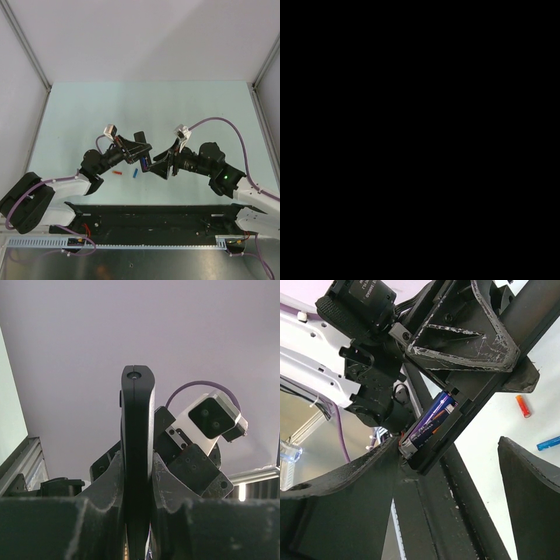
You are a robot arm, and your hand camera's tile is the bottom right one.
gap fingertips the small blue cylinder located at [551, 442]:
244mm
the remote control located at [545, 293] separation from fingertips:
106mm
